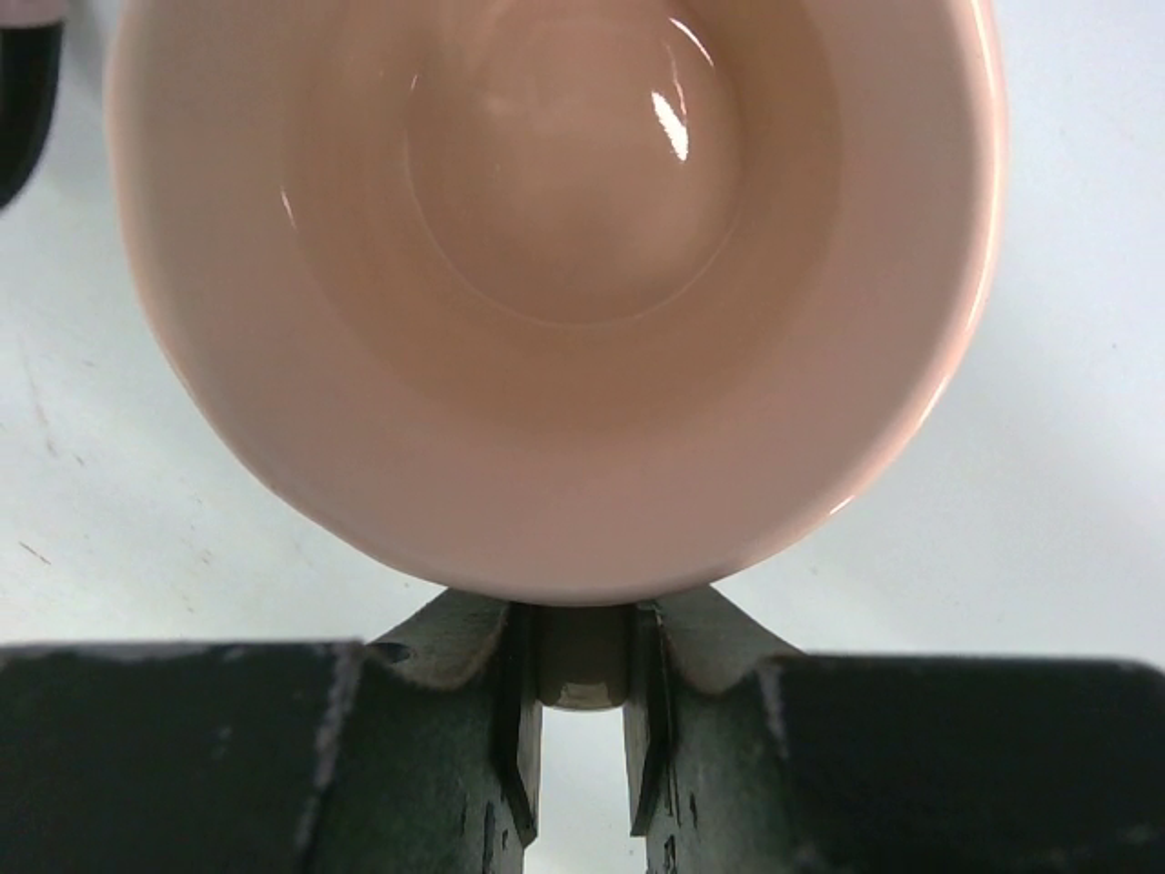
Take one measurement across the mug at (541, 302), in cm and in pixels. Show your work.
True span ≈ 9.3 cm
Edge pixels: (142, 302), (982, 302)
Span in the image = 982 - 142 = 840 px
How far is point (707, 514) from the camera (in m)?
0.09
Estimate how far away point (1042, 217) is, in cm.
14.6
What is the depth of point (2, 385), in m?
0.18
